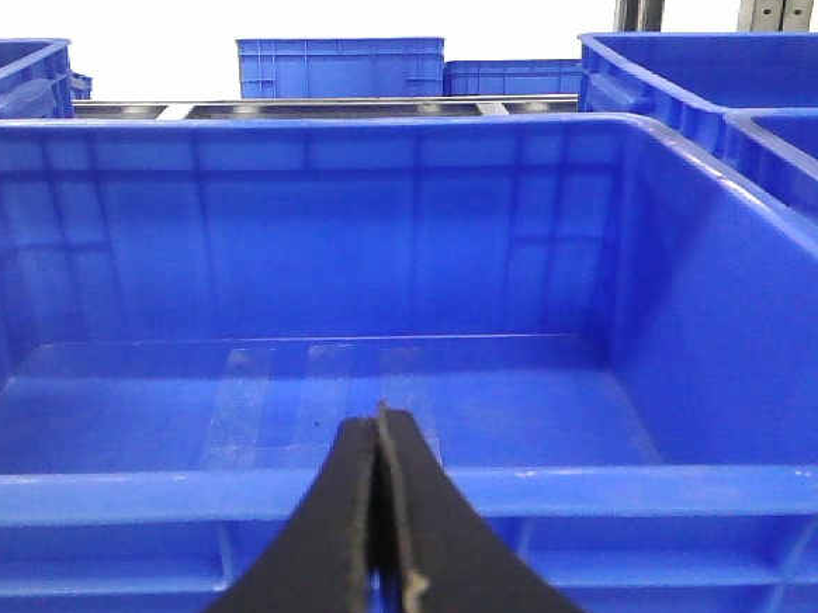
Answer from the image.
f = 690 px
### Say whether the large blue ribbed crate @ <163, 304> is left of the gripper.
Yes

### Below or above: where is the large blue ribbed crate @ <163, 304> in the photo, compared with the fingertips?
Above

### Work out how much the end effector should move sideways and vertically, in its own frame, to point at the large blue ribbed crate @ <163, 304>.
Left 0.138 metres, down 0.108 metres

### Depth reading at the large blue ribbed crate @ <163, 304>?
Around 0.466 metres

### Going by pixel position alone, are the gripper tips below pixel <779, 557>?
No

